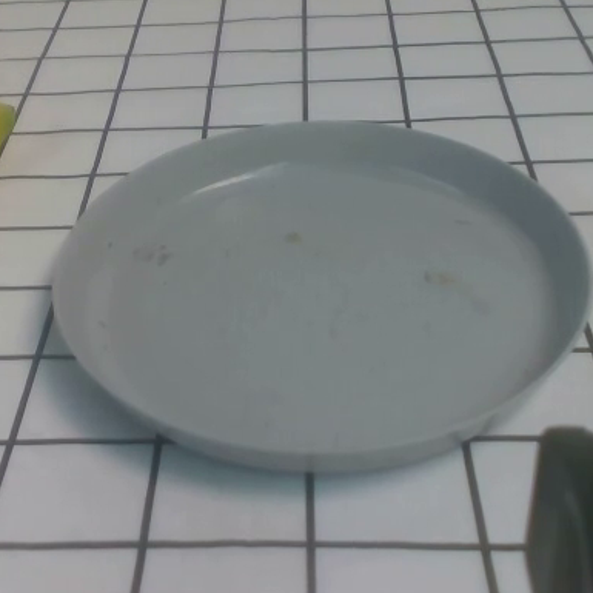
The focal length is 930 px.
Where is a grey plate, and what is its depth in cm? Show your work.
Location: (318, 294)
Edges: (54, 297), (589, 297)
Size in the image = 589 - 54 = 535 px
Real size ~ 18.2 cm
Distance = focal length * real size / size in the image = 930 * 18.2 / 535 = 31.6 cm
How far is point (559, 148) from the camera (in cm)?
41.3
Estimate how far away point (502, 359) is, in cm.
31.3
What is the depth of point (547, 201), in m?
0.35
